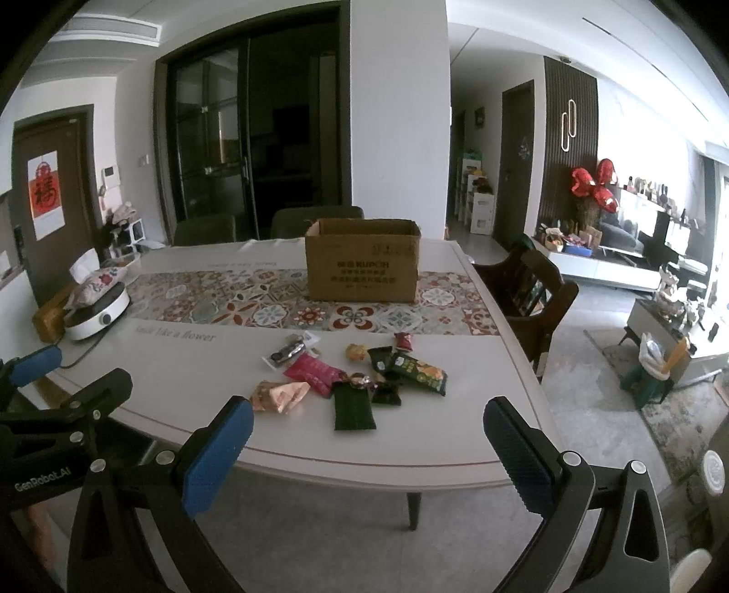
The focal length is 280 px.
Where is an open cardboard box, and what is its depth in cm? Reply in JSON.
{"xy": [362, 260], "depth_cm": 55.8}
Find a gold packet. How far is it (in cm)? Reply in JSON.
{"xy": [279, 395], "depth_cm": 34.9}
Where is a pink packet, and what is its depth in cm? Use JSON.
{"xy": [315, 371], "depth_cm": 40.6}
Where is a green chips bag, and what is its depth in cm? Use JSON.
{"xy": [422, 371], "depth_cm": 40.4}
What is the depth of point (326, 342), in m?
0.499
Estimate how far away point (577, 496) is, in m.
0.047
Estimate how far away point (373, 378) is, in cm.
42.1
